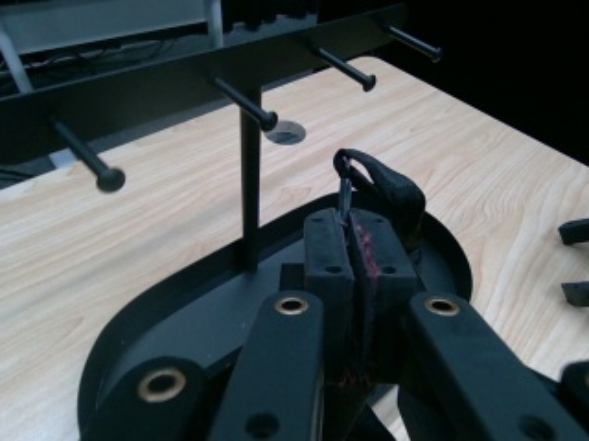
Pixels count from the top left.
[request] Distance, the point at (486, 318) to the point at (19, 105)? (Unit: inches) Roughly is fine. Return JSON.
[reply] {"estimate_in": 13}
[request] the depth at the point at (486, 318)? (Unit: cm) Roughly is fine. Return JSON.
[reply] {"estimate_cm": 31}
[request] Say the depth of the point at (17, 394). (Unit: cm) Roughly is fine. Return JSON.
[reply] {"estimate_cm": 26}
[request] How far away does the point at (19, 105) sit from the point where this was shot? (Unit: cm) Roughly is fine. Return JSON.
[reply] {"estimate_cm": 13}
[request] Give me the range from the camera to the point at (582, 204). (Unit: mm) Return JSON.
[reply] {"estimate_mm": 418}
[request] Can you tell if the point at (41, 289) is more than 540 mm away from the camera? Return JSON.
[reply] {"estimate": false}
